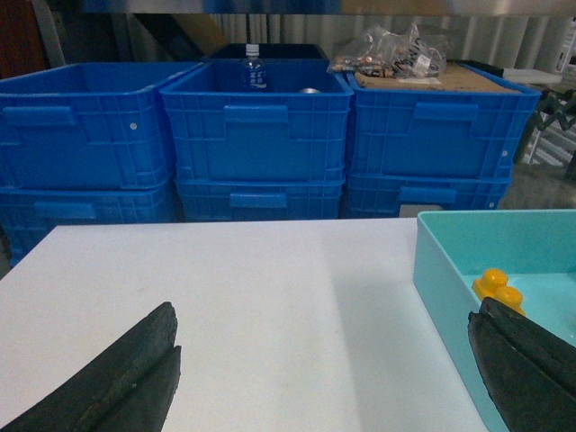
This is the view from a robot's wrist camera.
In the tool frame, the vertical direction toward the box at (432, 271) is down.
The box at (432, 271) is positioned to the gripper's right.
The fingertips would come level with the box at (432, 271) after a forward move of 26 cm.
